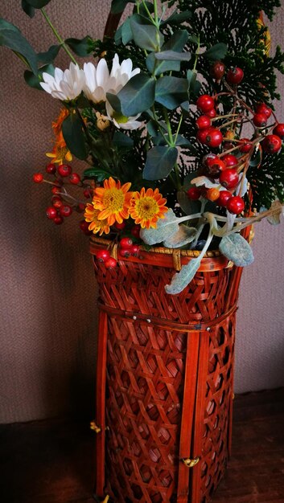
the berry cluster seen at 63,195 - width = 4.6 centimetres
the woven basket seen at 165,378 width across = 13.0 centimetres
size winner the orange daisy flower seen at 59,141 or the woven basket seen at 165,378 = The woven basket
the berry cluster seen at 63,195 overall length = 7.6 centimetres
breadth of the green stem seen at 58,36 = 0.3 centimetres
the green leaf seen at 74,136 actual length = 3.8 centimetres
